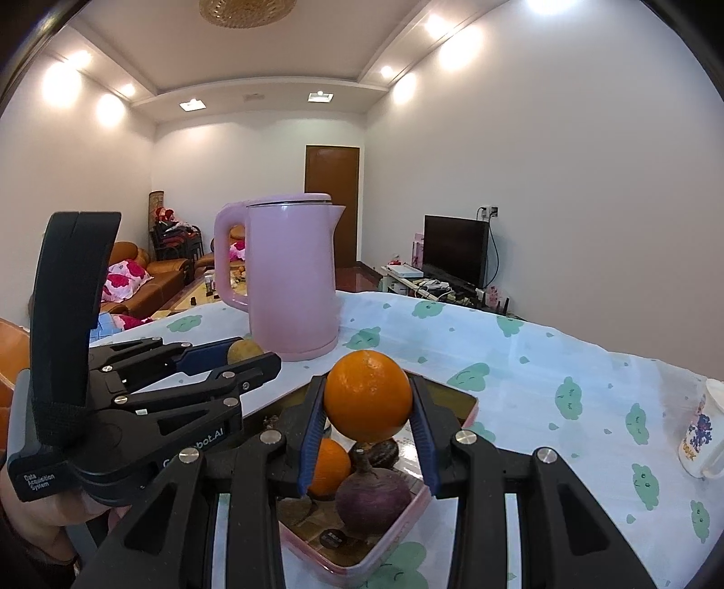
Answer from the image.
Depth of pixel [307, 108] from the viewer, in feet? Number only. Answer: 11.4
How do pixel [294, 331] and pixel [476, 105] compare, which is closer to the camera? Answer: pixel [294, 331]
Distance from camera: which is greater, pixel [422, 131] or pixel [145, 360]? Answer: pixel [422, 131]
Which has more distance from the camera: pixel [448, 180] or pixel [346, 285]? Answer: pixel [346, 285]
